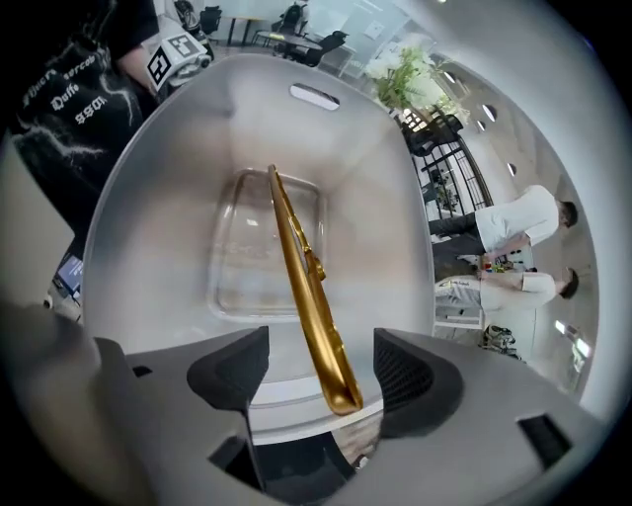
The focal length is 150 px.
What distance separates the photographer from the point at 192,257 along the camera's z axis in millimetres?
227

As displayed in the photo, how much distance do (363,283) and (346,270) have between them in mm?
52

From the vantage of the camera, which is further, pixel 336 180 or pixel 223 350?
pixel 336 180

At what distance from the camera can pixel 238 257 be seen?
0.264 meters

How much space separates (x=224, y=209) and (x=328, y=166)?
238 millimetres

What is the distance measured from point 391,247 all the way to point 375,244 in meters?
0.031

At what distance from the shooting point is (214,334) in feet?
0.743

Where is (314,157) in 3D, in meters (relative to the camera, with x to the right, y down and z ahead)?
(-0.009, -0.204, 0.283)

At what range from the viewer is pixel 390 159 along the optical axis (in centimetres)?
19.7

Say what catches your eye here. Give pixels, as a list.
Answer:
- hanger (294, 248)

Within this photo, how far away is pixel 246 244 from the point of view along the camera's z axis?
27.3 centimetres

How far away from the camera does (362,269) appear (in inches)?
9.84

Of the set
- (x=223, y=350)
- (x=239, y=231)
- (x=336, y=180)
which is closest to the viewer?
(x=223, y=350)

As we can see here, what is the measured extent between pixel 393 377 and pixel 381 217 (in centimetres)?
20.8

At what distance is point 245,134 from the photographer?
0.208 m

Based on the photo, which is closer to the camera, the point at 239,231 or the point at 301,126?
the point at 301,126

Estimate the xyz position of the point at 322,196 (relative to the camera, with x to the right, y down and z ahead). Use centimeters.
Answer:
(0.9, -14.6, 35.9)

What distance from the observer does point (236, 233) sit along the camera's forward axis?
26.8 centimetres
